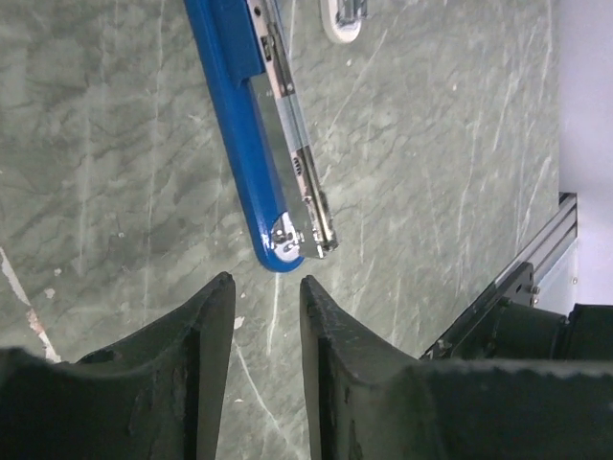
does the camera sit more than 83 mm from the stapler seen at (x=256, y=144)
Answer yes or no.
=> Yes.
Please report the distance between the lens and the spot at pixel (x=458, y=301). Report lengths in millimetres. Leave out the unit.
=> 406
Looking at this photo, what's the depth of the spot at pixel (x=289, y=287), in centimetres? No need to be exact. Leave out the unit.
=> 25
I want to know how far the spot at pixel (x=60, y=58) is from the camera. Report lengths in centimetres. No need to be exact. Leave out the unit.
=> 15
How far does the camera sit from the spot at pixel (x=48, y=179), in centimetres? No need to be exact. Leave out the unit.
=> 15
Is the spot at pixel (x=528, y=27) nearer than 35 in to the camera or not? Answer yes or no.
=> Yes.
